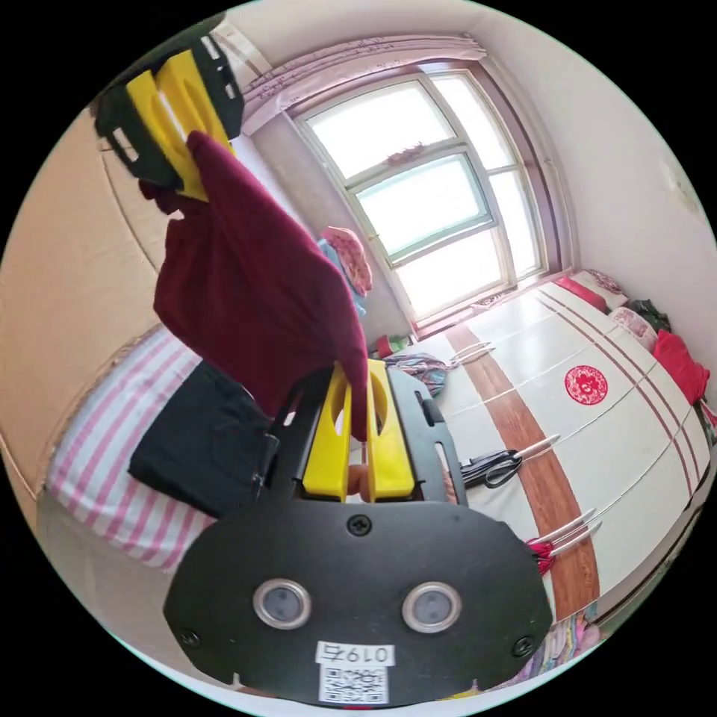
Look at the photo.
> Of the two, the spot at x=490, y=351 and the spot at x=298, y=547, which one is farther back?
The spot at x=490, y=351.
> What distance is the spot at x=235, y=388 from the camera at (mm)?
Roughly 368 millimetres.
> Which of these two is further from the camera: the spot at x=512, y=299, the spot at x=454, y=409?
The spot at x=512, y=299.
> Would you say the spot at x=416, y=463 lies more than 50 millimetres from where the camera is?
Yes.
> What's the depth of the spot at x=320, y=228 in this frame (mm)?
Roughly 1509 millimetres.
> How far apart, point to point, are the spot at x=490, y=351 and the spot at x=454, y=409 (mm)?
Roughly 563 millimetres.
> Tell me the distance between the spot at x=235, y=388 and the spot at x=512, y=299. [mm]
Roughly 2311 millimetres.
